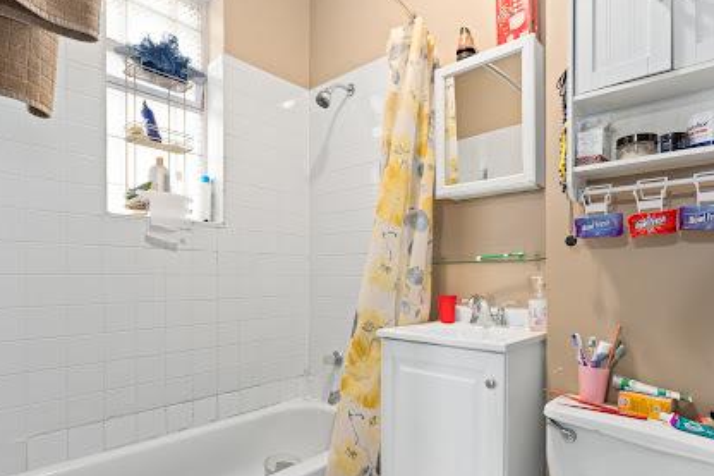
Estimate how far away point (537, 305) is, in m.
1.49
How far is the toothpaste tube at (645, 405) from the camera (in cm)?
111.6
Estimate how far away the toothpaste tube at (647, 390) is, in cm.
117.5
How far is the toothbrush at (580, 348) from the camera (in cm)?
129.6
